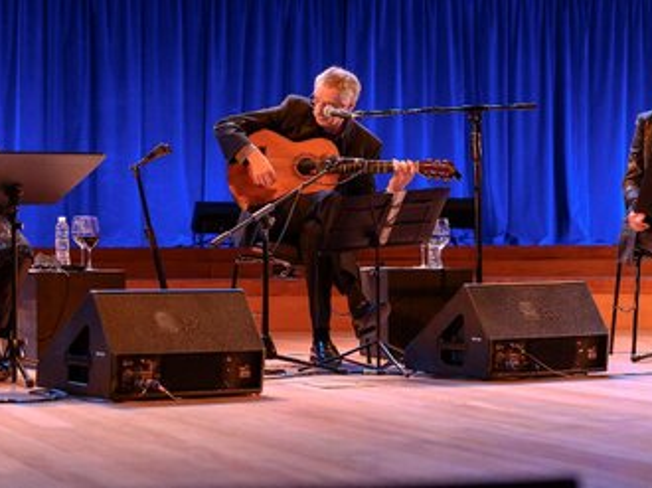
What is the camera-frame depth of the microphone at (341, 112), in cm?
639.5
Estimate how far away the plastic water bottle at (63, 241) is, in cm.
730.9
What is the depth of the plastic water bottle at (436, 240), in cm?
718.8
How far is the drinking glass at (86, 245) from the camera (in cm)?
693.0
